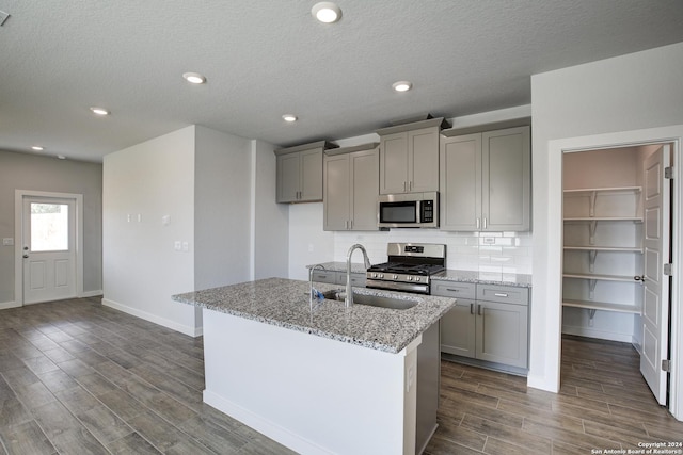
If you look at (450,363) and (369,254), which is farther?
(369,254)

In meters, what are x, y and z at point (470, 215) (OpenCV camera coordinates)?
(1.37, -0.13, 3.41)

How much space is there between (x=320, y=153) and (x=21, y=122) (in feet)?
11.9

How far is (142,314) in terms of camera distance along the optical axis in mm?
4781

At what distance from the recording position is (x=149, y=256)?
4.66 m

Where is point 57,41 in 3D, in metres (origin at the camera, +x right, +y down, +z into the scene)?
(-1.94, -1.27, 2.18)

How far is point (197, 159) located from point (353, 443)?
3.61m

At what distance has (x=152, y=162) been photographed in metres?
4.66

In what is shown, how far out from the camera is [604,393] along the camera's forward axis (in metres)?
2.64

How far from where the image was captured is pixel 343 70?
263 cm

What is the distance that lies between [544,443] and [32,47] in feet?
14.3

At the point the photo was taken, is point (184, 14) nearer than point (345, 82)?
Yes

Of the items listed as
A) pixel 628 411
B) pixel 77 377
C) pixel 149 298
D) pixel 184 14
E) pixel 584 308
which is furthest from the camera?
pixel 149 298

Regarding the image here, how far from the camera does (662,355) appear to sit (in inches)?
95.3

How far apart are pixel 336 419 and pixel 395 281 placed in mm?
1889

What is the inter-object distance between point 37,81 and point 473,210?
422cm

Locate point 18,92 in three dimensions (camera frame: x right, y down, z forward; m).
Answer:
(-3.02, -1.27, 2.99)

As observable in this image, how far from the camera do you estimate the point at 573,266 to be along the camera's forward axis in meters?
4.09

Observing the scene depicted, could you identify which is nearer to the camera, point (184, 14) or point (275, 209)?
point (184, 14)

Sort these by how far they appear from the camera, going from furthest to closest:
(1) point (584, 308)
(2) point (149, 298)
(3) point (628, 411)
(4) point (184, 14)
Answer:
1. (2) point (149, 298)
2. (1) point (584, 308)
3. (3) point (628, 411)
4. (4) point (184, 14)

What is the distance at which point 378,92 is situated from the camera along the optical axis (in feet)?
9.96

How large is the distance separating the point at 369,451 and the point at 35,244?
7006 mm

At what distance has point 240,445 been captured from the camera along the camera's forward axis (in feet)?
6.61
